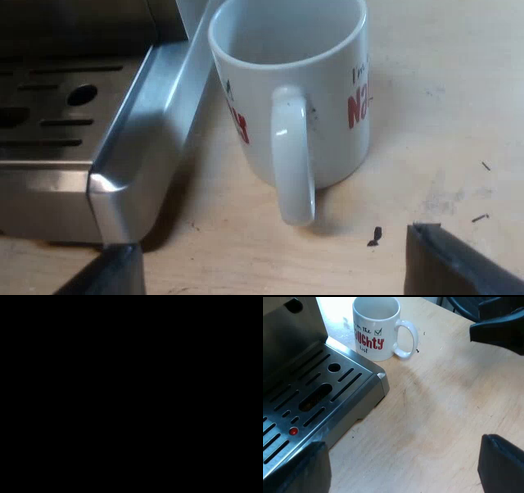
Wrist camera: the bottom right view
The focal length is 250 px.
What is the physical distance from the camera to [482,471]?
118mm

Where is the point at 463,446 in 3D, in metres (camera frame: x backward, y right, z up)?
(-0.382, 0.103, -0.070)

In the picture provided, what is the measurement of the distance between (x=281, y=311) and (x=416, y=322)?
12.03 inches

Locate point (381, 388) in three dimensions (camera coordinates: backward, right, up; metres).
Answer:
(-0.386, -0.024, 0.020)

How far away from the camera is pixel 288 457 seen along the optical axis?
0.293 m

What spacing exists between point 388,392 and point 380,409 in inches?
1.45

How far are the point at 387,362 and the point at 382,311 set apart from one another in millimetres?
94

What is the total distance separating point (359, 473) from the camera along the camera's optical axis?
0.344m

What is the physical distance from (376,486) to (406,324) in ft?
0.840

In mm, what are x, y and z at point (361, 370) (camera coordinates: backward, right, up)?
(-376, -54, 47)

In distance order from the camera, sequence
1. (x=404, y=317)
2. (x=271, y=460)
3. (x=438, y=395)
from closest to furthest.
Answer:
(x=271, y=460), (x=438, y=395), (x=404, y=317)

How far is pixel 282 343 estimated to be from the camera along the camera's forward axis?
342mm

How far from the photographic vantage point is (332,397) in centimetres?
34.4

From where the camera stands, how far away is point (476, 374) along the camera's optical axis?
1.548 feet

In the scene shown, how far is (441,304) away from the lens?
4.206 feet

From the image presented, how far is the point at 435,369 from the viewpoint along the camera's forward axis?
47.2cm

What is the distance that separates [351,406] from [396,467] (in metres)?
0.108

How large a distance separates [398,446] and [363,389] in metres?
0.101

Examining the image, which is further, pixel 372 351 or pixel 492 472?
pixel 372 351

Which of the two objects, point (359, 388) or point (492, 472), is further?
point (359, 388)

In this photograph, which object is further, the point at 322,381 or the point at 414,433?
the point at 414,433

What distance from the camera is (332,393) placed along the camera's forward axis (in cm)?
34.8

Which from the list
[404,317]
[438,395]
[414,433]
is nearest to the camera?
[414,433]
